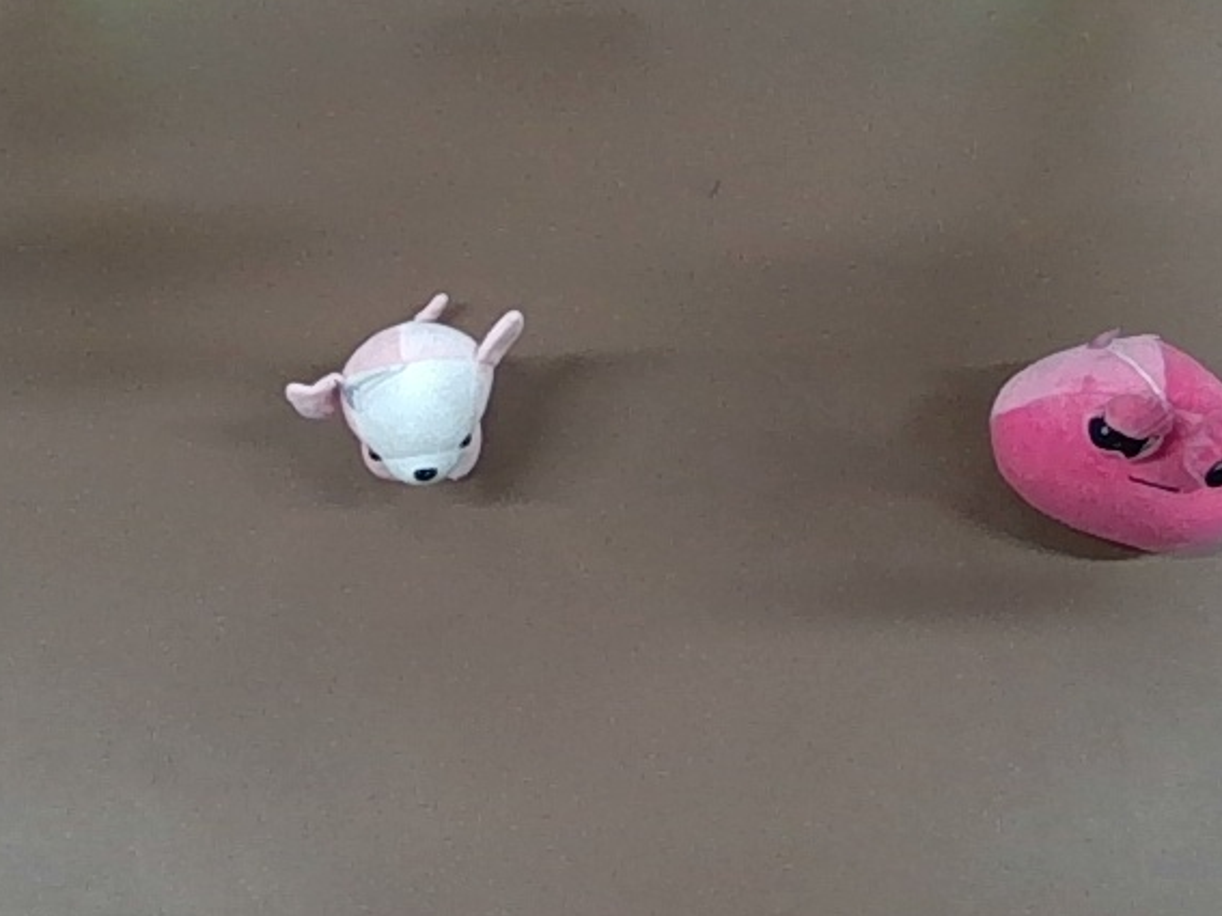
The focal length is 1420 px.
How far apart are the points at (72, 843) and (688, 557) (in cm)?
49.5
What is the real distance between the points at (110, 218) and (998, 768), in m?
0.827
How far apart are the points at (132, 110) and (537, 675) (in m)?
0.604
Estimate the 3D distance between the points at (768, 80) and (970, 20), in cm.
19.3
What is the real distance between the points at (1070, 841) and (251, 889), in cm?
58.2
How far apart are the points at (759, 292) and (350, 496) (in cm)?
37.0
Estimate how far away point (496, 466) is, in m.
1.111
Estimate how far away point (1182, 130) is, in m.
1.207
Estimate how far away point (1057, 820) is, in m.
1.011
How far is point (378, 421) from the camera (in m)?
0.960
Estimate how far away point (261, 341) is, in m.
1.156
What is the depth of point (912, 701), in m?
1.044
